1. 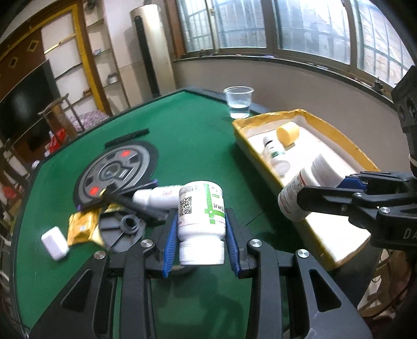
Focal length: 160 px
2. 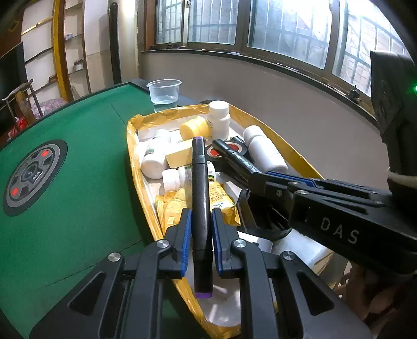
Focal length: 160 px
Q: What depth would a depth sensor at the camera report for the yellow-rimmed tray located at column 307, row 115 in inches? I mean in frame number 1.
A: 11.4
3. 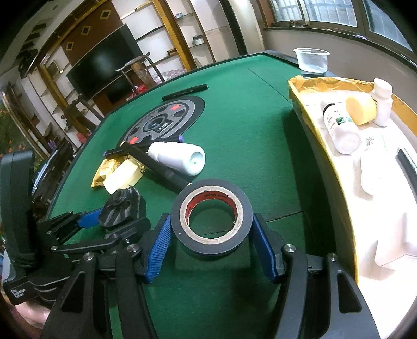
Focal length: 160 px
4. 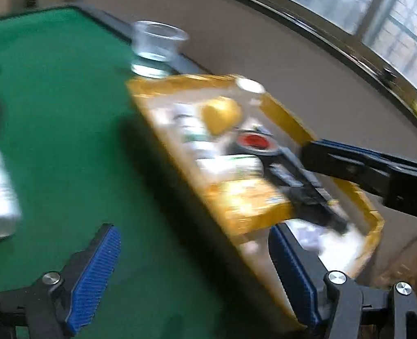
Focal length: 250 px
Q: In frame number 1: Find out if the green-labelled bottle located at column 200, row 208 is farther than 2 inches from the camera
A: Yes
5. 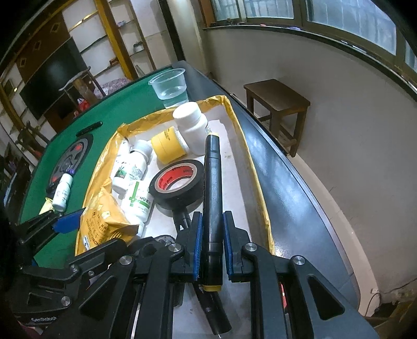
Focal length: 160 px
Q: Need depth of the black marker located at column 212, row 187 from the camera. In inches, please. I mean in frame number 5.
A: 5.1
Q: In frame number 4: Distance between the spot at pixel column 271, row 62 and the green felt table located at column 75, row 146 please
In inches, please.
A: 35.8
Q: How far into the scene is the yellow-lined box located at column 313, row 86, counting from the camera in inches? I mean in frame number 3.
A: 6.7
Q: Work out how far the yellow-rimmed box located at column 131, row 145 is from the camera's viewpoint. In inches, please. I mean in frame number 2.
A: 7.4
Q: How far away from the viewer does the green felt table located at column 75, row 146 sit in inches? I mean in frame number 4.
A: 9.3
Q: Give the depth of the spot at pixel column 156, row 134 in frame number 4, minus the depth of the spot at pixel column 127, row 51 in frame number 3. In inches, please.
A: -44.3
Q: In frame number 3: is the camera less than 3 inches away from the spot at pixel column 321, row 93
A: No
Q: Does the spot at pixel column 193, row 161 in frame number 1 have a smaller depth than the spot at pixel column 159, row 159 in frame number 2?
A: No
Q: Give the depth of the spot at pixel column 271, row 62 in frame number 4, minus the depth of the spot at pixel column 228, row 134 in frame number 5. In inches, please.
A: 28.8
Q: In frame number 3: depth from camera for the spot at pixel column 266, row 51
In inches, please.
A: 19.9
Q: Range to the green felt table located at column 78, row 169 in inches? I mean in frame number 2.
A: 8.4
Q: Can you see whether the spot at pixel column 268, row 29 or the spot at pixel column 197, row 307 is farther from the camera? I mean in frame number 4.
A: spot at pixel column 268, row 29
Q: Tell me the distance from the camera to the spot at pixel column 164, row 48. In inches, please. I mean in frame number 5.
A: 59.3
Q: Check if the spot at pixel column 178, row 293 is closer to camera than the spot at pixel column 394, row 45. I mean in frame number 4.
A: Yes
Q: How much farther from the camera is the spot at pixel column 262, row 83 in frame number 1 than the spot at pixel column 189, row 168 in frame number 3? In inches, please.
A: 31.7
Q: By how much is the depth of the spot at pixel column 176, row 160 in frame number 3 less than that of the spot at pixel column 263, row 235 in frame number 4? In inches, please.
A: 2.2
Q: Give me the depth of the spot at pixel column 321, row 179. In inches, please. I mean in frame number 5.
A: 34.9
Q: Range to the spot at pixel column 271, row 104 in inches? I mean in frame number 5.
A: 28.2
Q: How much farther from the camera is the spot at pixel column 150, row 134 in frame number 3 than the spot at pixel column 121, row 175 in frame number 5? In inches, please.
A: 4.8
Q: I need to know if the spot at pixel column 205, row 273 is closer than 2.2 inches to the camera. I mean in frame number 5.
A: No
